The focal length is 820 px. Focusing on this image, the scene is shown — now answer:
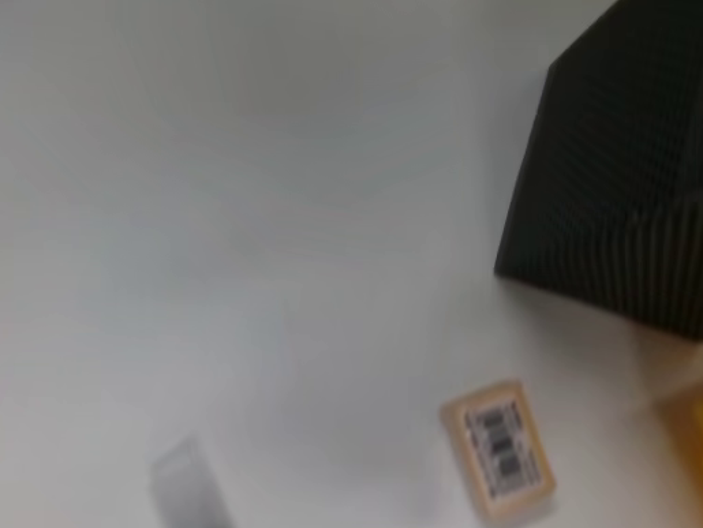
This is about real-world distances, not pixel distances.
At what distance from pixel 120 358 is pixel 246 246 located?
0.153 ft

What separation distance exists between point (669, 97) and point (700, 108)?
0.01 meters

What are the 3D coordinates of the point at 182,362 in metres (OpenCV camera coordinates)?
(-0.047, 0.027, 0.232)

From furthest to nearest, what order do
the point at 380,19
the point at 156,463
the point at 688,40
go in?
the point at 380,19 → the point at 156,463 → the point at 688,40

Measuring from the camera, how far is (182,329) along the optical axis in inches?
9.21

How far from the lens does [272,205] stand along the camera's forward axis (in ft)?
0.80

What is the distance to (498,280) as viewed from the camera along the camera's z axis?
0.25m

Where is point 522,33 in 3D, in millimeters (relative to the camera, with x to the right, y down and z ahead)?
(55, -75, 269)

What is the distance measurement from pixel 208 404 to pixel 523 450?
3.53 inches

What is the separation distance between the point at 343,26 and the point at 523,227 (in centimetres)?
8.4

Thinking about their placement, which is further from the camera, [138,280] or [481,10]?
[481,10]

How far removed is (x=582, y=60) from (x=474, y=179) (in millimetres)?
47

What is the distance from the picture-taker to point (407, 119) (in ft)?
0.84

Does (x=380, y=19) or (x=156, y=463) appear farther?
(x=380, y=19)

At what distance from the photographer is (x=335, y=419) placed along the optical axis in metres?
0.24

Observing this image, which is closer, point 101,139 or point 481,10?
point 101,139

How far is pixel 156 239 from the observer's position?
0.24 meters

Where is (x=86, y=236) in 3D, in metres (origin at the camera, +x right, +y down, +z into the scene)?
(-0.074, -0.008, 0.234)

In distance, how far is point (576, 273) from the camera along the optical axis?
0.23 meters

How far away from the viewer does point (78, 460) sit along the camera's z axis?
223 millimetres

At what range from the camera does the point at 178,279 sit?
23.6 cm

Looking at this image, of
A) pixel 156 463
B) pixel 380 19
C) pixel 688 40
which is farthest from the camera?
pixel 380 19

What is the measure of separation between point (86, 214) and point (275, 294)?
5.7cm
